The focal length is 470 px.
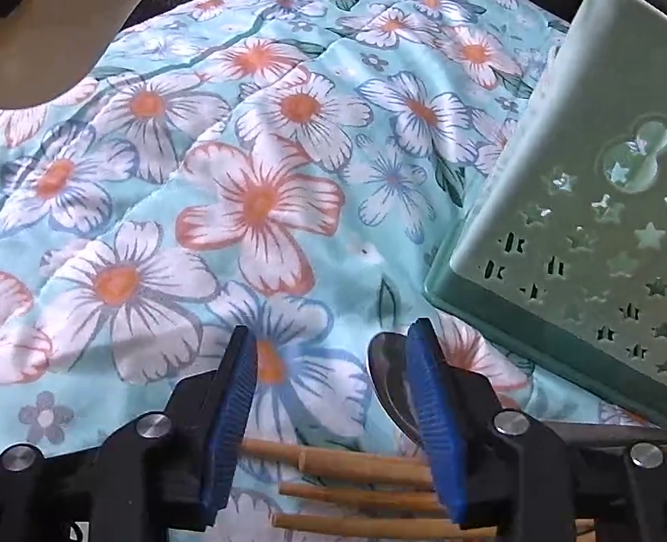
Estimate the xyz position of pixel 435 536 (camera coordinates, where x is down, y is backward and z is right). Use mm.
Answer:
(81, -123, 31)

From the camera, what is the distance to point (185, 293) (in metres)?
0.16

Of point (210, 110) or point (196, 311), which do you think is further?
point (210, 110)

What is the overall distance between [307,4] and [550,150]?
10.23 inches

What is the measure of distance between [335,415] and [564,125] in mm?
116

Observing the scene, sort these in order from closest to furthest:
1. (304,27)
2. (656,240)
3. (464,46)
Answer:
(656,240) < (304,27) < (464,46)

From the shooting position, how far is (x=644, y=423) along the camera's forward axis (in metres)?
0.18

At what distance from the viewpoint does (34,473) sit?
0.207ft

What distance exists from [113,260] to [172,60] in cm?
13.5

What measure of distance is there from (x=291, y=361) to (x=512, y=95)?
0.781 feet

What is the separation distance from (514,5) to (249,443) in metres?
0.41

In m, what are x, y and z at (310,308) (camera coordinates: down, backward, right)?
(0.014, -0.173, -0.009)

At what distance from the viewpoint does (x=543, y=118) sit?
0.398ft

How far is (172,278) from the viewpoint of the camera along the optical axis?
6.44 inches

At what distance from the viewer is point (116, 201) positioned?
0.18 meters

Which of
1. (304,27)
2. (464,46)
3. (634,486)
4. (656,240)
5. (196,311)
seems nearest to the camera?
(634,486)

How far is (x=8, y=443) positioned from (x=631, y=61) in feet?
0.69

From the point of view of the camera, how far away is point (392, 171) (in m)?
0.22

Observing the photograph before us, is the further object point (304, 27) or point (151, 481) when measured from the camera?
point (304, 27)

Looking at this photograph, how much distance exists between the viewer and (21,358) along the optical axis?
0.13 metres

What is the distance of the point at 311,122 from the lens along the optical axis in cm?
21.5

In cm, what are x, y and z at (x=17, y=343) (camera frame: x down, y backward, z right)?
(2.8, -13.3, -10.8)

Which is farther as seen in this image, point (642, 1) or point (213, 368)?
point (213, 368)
